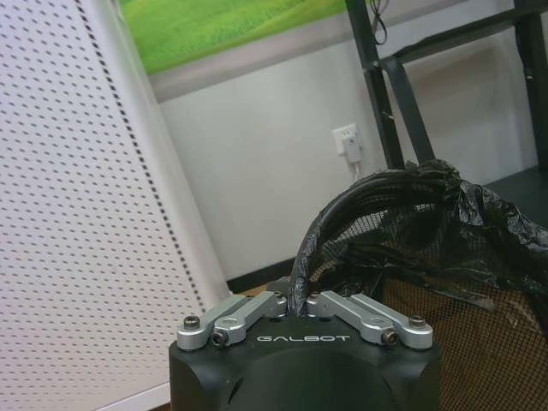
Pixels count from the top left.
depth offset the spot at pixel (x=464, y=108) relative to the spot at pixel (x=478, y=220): 91.7 cm
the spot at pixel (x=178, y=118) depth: 106.9 cm
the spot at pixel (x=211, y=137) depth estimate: 109.4 cm
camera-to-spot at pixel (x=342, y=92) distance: 111.1 cm
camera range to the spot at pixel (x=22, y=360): 62.0 cm
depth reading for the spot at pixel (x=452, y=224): 25.9 cm
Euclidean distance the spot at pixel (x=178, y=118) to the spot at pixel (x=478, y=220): 98.7 cm
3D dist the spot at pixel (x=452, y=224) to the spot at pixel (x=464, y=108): 111.6 cm
